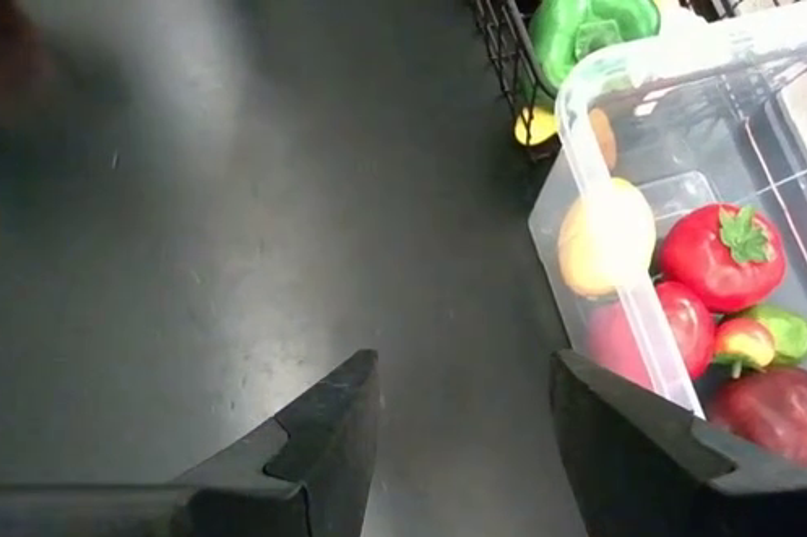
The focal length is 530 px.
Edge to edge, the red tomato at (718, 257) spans 7 centimetres.
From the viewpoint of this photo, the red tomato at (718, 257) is 31 centimetres away.
